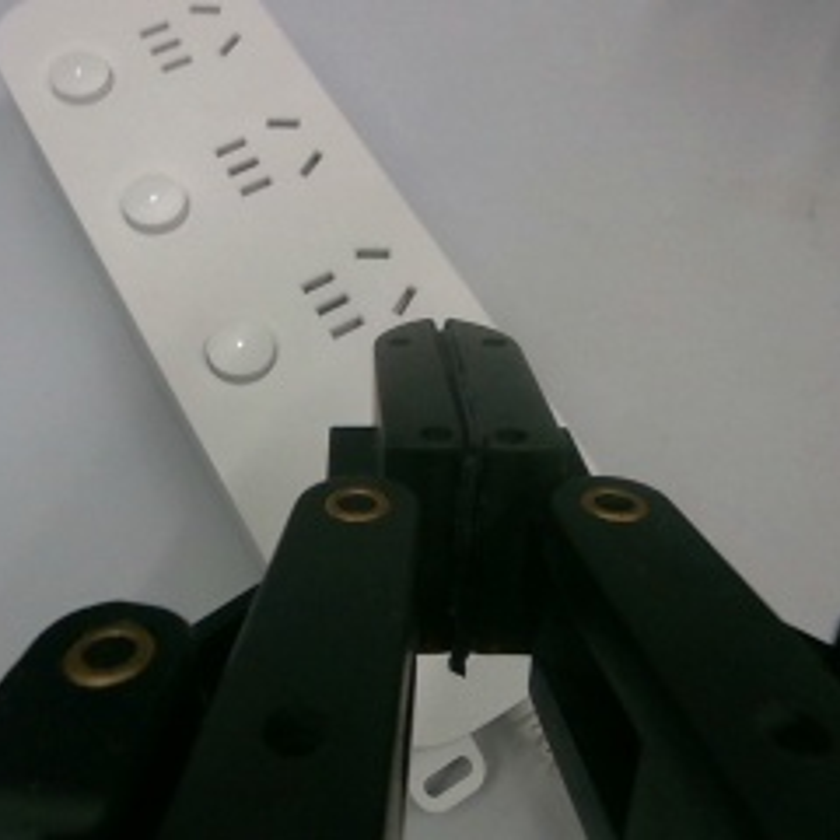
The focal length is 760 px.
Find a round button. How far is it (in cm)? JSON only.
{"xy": [243, 344], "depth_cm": 15.9}
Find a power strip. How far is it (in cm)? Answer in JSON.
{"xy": [267, 253], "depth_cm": 16.9}
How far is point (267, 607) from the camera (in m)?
0.063
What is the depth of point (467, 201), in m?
0.216
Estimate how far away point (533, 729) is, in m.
0.166
